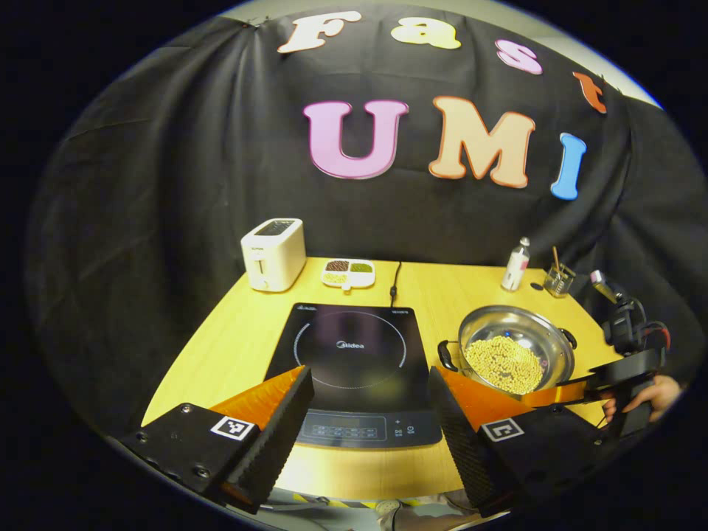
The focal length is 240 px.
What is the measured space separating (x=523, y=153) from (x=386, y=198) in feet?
1.600

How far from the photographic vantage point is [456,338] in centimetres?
46.2

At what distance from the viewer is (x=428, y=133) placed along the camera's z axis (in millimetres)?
551

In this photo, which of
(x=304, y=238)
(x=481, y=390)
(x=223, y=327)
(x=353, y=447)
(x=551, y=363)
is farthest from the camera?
(x=304, y=238)

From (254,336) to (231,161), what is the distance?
2.083ft

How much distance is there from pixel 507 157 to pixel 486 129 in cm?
11.7

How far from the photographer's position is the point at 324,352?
394 millimetres

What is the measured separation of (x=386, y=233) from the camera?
0.727m

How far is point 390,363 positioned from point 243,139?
0.829 metres

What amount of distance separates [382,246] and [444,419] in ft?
2.224

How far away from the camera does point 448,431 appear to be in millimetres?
84

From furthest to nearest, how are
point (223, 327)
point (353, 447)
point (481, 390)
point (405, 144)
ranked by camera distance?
point (405, 144)
point (223, 327)
point (353, 447)
point (481, 390)

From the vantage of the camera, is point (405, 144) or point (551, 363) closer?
point (551, 363)

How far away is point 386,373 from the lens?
0.349 m

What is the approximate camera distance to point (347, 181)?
66.1cm

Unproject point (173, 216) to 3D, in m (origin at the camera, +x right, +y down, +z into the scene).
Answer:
(-0.544, -0.169, 0.543)

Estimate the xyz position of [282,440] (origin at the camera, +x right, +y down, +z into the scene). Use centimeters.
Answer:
(-3.4, 8.7, 7.3)

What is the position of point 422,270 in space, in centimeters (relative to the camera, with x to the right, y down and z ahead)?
(22.1, 1.7, 74.3)

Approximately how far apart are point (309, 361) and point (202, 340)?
0.270 m

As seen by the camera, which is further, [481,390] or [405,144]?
[405,144]

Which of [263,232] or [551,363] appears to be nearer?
[551,363]

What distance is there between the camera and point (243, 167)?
0.660 metres

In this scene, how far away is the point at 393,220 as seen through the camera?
2.314 feet
